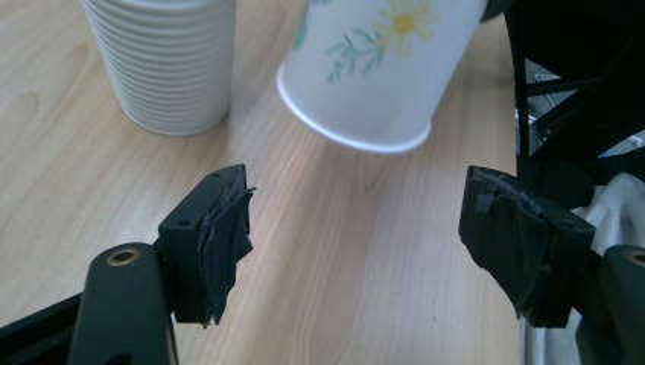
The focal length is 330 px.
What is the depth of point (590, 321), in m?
0.07
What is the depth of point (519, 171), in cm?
31.9
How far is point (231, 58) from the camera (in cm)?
20.0
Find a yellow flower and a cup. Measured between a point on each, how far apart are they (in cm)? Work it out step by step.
Yellow flower: at (411, 15), depth ≈ 9.5 cm
Cup: at (368, 66), depth ≈ 10.5 cm
Offset across the image ≈ 1.6 cm
Depth offset = 10.5 - 9.5 = 1.0 cm
Total distance = sqrt(offset across the image^2 + depth offset^2) = sqrt(1.6^2 + 1.0^2) = 1.9 cm
